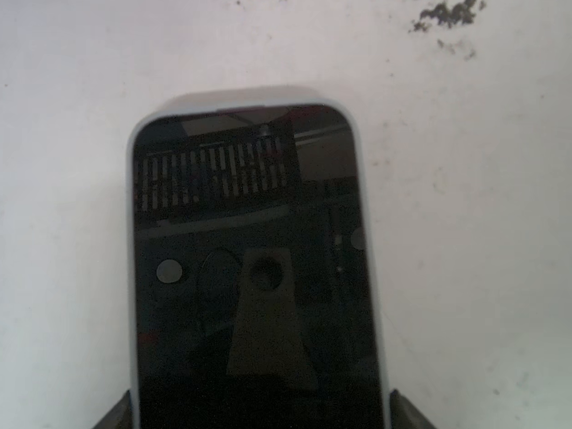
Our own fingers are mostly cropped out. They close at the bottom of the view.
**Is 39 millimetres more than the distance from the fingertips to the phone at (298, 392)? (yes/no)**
yes

